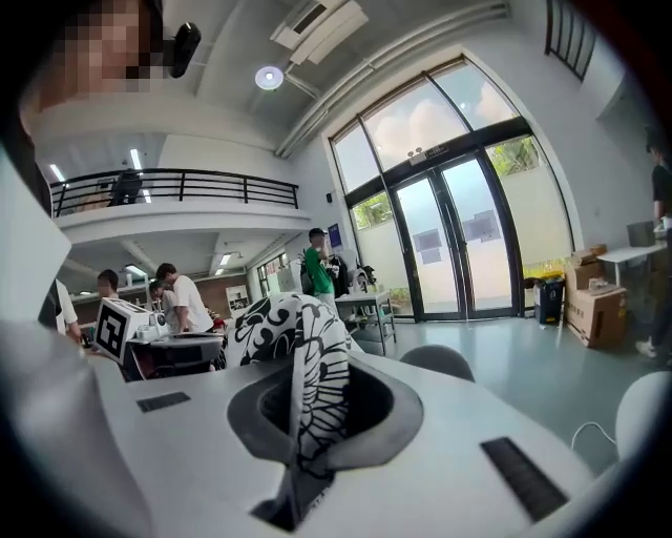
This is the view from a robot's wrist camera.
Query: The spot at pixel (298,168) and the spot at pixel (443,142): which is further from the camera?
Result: The spot at pixel (298,168)
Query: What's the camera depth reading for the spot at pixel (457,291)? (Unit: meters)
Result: 2.03 metres
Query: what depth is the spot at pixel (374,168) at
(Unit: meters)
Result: 2.70 metres
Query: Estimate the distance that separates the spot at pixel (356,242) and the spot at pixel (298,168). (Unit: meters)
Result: 2.53 metres
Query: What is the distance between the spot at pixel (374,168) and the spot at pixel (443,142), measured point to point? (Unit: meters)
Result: 1.32 metres
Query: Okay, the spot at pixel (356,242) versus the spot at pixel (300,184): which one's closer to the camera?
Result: The spot at pixel (356,242)
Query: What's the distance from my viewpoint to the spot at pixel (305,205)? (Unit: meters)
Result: 3.66 metres
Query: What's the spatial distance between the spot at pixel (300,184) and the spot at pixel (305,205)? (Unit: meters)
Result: 0.60 metres
